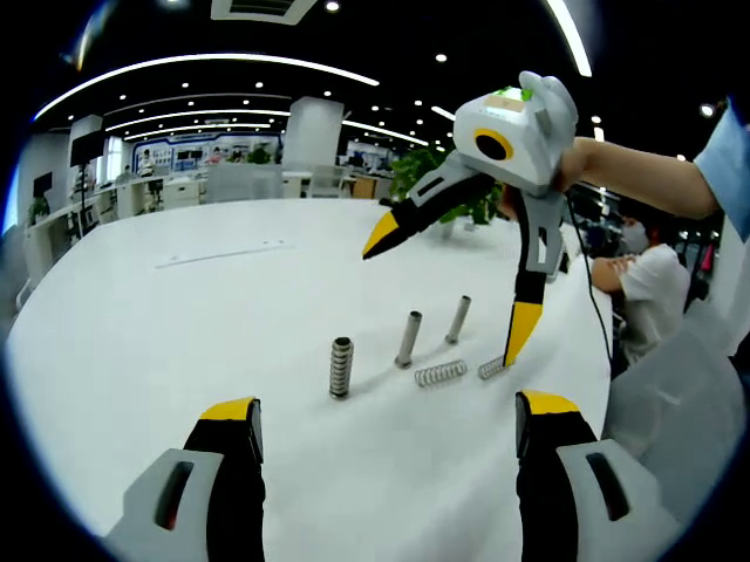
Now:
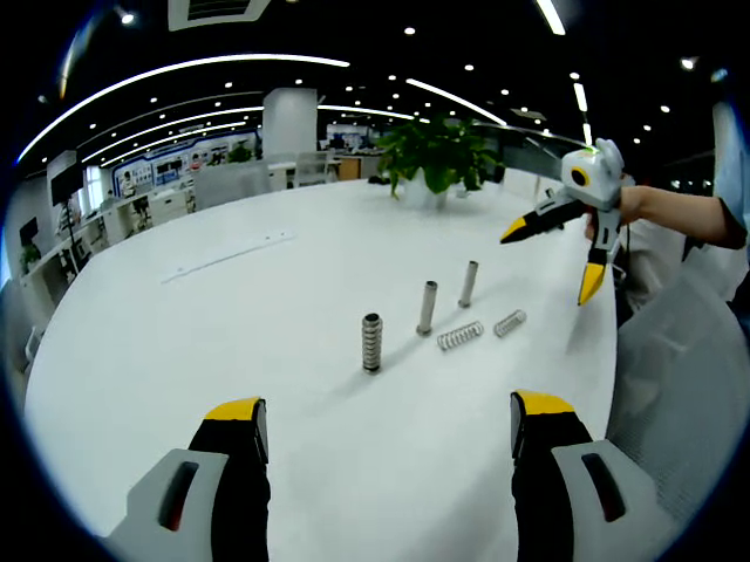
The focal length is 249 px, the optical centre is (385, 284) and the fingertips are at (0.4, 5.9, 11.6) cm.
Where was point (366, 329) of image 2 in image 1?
[335, 353]
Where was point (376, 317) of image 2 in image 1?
[347, 342]
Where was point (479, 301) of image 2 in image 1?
[467, 339]
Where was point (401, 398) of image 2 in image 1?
[365, 430]
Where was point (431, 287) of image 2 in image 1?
[415, 318]
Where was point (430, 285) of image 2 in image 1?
[414, 315]
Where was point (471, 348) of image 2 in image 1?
[452, 388]
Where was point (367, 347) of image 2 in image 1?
[335, 371]
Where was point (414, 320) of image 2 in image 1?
[394, 349]
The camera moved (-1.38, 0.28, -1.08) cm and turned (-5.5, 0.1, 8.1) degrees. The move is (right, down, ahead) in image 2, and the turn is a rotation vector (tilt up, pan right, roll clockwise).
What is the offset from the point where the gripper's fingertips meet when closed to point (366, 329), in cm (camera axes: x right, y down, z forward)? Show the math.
Match in image 1: (335, 353)
Lens distortion: small
Corrected for the turn = (335, 353) rotated by (5.5, -0.1, -8.1) degrees = (344, 334)
Disparity in x = 344 - 366 = -22 px
Pixels from centre = 344 - 385 = -41 px
Depth = (focal length * move right - pixels from centre * move ahead) / disparity = (249 * (-1.38) - (-41) * (-1.08)) / (-22) = (-343.62 - 44.28) / (-22) = -387.9 / (-22) = 17.6 cm
Right of the camera = (x - centre x) * depth / focal length = (366 - 385) * 17.6 / 249 = -1.3 cm
Down from the camera = (y - centre y) * depth / focal length = (329 - 284) * 17.6 / 249 = 3.2 cm
Offset = (right, down, depth) - fingertips = (-1.3, 3.2, 17.6) - (0.4, 5.9, 11.6) = (-1.7, -2.7, 6.0) cm
Between the fingers? no
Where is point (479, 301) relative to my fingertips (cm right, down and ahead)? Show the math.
Match in image 1: (467, 339)
Lens distortion: small
Corrected for the turn = (467, 339) rotated by (5.5, -0.1, -8.1) degrees = (471, 303)
Disparity in x = 471 - 479 = -8 px, too small to triangulate
Depth by eye: about 31.0 cm
Right of the camera: about 12.4 cm
Down from the camera: about 2.2 cm
Offset = (right, down, depth) - fingertips = (12.4, 2.2, 31.0) - (0.4, 5.9, 11.6) = (12.0, -3.7, 19.4) cm
Between the fingers? no
